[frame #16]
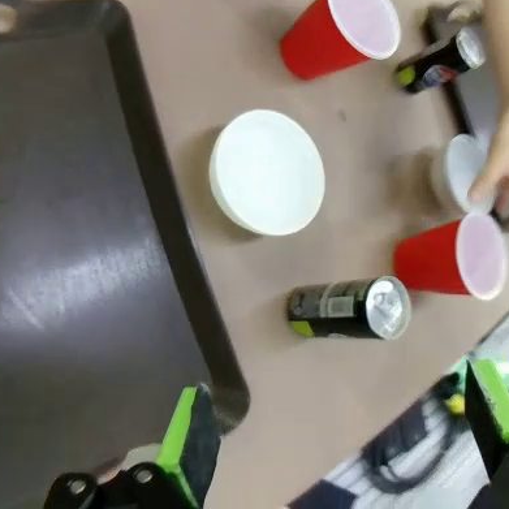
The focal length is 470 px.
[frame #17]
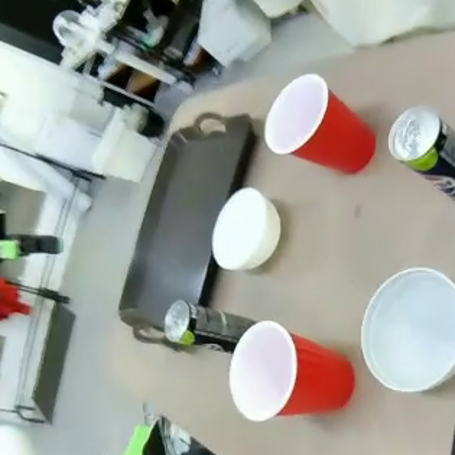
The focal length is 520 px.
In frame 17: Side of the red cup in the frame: right.
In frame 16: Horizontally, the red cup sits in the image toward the right.
